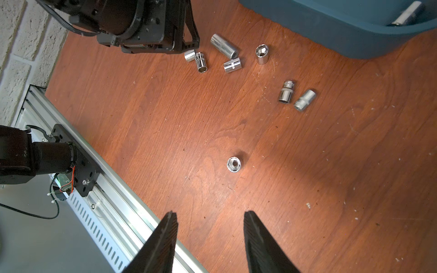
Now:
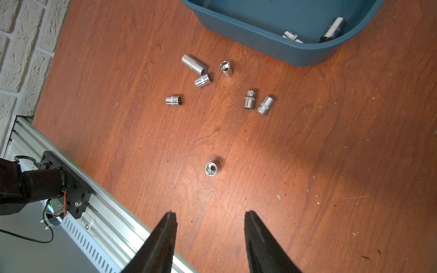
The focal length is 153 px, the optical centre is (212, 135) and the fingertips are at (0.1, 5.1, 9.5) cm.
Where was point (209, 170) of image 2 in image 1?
[231, 165]
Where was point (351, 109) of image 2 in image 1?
[414, 115]
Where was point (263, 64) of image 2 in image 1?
[307, 53]
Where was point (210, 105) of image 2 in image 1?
[237, 93]
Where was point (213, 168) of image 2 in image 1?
[236, 163]
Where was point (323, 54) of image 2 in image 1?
[388, 45]
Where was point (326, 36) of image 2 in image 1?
[395, 24]
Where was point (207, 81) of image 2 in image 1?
[238, 66]
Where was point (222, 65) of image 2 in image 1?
[259, 49]
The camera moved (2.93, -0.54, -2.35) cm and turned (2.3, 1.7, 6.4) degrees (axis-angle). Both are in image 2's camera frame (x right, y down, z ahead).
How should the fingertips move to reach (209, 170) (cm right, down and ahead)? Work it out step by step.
Same point in image 1: (231, 165)
Lens distortion: small
Without the rotation = (231, 165) rotated by (-2.3, -1.7, -6.4) degrees = (230, 169)
Parallax in x = 230 - 209 = 21 px
Pixels from centre = 230 - 212 = 18 px
Depth = (focal length * move right - pixels from centre * move ahead) / parallax = (153 * 2.93 - 18 * (-2.35)) / 21 = (448.29 - (-42.3)) / 21 = 490.59 / 21 = 23.4 cm
Right of the camera ~ -0.5 cm
Down from the camera ~ 5.1 cm
Offset = (right, down, depth) - fingertips = (-0.5, 5.1, 23.4) - (0.1, 5.1, 9.5) = (-0.6, 0.0, 13.9) cm
Between the fingers? no
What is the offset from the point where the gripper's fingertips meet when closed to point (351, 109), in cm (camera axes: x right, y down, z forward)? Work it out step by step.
Same point in image 1: (414, 115)
Lens distortion: small
Without the rotation = (414, 115) rotated by (-2.3, -1.7, -6.4) degrees = (398, 101)
Parallax in x = 398 - 351 = 47 px
Pixels from centre = 398 - 212 = 186 px
Depth = (focal length * move right - pixels from centre * move ahead) / parallax = (153 * 2.93 - 186 * (-2.35)) / 47 = (448.29 - (-437.1)) / 47 = 885.39 / 47 = 18.8 cm
Right of the camera ~ 17.2 cm
Down from the camera ~ -3.0 cm
Offset = (right, down, depth) - fingertips = (17.2, -3.0, 18.8) - (0.1, 5.1, 9.5) = (17.1, -8.1, 9.3) cm
Between the fingers? no
